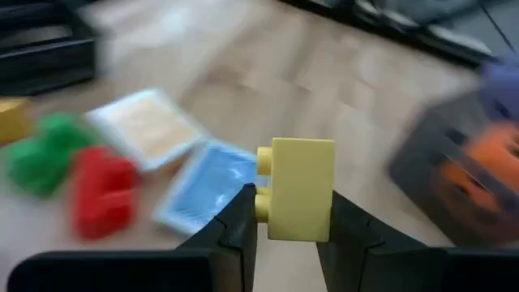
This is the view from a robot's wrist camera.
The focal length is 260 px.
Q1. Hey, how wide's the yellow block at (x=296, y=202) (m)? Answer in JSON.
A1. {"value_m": 0.020}

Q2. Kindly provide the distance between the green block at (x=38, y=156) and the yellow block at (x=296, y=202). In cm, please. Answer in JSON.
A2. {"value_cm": 19.9}

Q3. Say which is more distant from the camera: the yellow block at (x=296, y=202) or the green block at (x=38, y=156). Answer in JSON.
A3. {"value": "green block"}

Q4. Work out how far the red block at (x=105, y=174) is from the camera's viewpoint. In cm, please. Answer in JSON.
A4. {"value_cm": 19.5}

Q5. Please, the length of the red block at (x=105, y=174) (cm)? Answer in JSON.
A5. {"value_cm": 6.8}

